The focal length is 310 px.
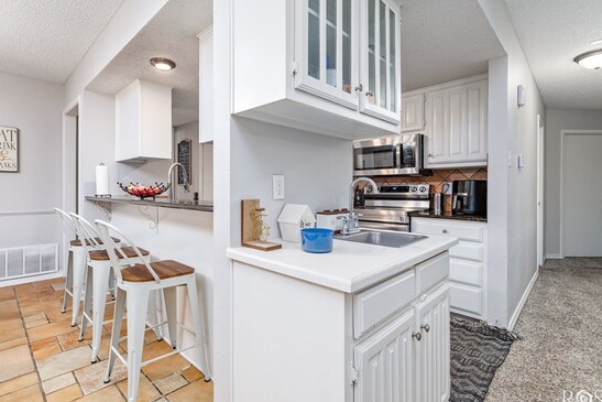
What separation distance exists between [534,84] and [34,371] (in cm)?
539

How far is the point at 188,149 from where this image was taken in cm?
544

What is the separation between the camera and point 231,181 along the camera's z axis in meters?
1.28

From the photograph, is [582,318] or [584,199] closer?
[582,318]

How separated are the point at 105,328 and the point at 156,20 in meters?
2.32

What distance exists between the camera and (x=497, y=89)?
8.41ft

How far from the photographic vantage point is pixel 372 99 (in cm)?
157

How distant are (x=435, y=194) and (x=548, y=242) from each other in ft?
11.4

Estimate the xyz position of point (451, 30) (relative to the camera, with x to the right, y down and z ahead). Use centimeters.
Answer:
(100, -114, 212)

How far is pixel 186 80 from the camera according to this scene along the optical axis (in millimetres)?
3012

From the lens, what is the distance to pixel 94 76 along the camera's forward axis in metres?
2.79

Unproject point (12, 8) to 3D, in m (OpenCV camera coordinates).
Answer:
(-2.24, -1.49, 2.26)

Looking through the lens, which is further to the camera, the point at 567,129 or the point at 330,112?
the point at 567,129

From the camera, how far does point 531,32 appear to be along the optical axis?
2.74 metres

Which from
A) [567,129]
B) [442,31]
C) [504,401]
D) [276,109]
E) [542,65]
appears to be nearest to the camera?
[276,109]

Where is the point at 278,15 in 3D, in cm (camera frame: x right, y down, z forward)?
(-8, -66, 110)

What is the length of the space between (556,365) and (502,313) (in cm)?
49

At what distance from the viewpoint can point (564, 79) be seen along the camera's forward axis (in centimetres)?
387

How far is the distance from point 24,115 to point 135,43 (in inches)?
103

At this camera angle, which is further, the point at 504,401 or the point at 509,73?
the point at 509,73

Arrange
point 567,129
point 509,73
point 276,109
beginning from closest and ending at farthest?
point 276,109, point 509,73, point 567,129

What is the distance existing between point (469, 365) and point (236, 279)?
1708 mm

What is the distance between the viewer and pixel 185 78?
116 inches
